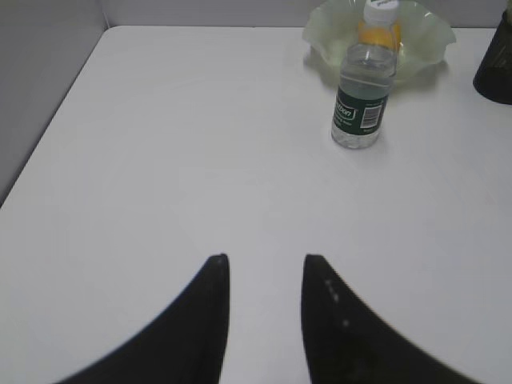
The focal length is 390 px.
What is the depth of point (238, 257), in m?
0.389
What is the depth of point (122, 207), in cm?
43.1
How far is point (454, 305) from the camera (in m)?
0.355
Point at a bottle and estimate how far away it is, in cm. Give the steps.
Location: (369, 67)
Endpoints: (341, 68), (394, 77)
Size in pixels = √((394 − 341)² + (77 − 68)²) = 54 px
True size ≈ 5.6 cm
Depth = focal length × true size ÷ size in pixels = 390 × 5.6 ÷ 54 = 40.4 cm
